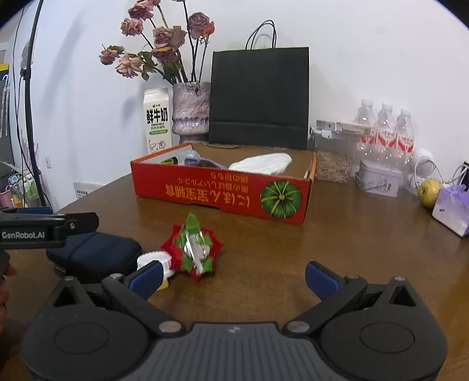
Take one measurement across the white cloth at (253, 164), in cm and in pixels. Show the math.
Physical size ~ 10.5 cm
Endpoints: (229, 166), (290, 163)
Apparent size = sqrt((290 - 229)**2 + (166 - 163)**2) = 61 px
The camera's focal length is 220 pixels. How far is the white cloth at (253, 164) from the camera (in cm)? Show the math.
Depth = focal length * physical size / apparent size = 220 * 10.5 / 61 = 37.9 cm
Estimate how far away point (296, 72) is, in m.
0.408
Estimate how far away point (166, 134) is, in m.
0.556
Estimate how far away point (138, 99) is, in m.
0.696
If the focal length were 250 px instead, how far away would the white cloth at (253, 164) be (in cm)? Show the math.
Depth = focal length * physical size / apparent size = 250 * 10.5 / 61 = 43.0 cm
